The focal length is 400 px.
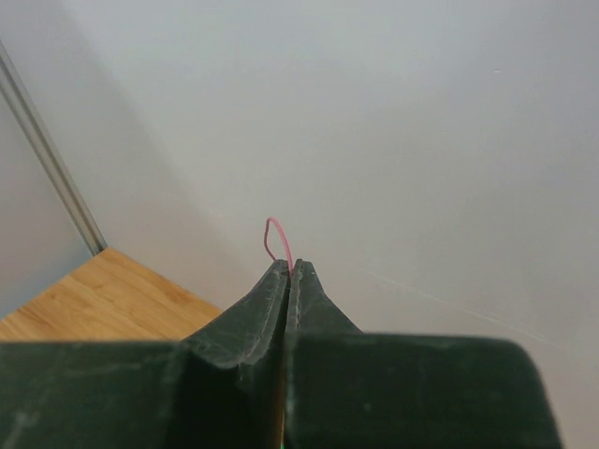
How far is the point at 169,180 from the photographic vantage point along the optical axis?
57.4 cm

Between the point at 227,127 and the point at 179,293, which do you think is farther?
the point at 179,293

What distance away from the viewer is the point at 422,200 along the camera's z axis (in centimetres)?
34.1

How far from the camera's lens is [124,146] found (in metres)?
0.601

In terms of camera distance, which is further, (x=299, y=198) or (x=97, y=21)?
(x=97, y=21)

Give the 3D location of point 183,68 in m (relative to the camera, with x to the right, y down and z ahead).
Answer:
(-0.123, -0.166, 0.427)

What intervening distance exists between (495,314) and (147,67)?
0.453 m

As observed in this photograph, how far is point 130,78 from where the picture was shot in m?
0.493

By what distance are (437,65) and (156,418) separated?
291 mm

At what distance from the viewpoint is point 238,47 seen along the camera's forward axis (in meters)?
0.367

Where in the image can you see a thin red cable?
[277, 238]

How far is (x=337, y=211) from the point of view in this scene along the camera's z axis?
408 millimetres

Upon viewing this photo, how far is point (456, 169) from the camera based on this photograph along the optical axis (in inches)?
12.10

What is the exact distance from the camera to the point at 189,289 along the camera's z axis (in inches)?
30.02

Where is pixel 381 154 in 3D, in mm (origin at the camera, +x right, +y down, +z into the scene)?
(70, -59, 340)

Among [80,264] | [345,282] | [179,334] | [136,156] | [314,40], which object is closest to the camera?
[314,40]

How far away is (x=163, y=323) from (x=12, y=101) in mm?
471

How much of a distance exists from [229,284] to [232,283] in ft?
0.037
